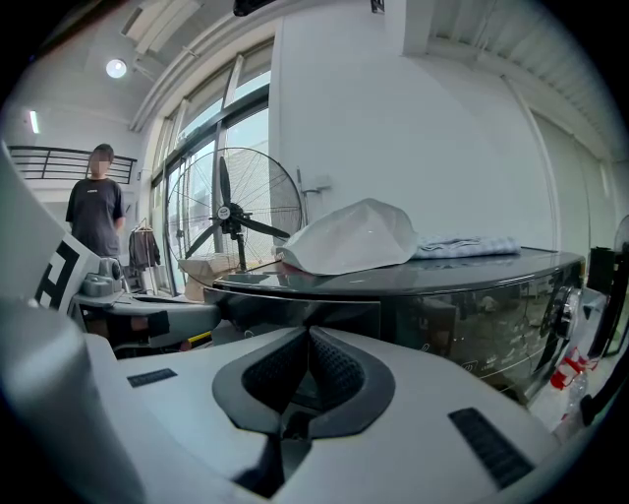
Compute the depth of pixel <344, 138> in camera coordinates.
a) 73.8cm b) 121.3cm
Answer: a) 73.8cm
Depth of pixel <209, 248> from the viewer?
a) 224.7cm b) 145.4cm c) 60.9cm d) 94.1cm
Answer: b) 145.4cm
Find the real distance, not the image one, between pixel <205, 198> and pixel <238, 189>.
a) 116.5cm b) 71.5cm c) 43.9cm
Answer: a) 116.5cm
distance from pixel <360, 151> to pixel <365, 162>?
a) 5.4cm b) 8.0cm
Answer: b) 8.0cm
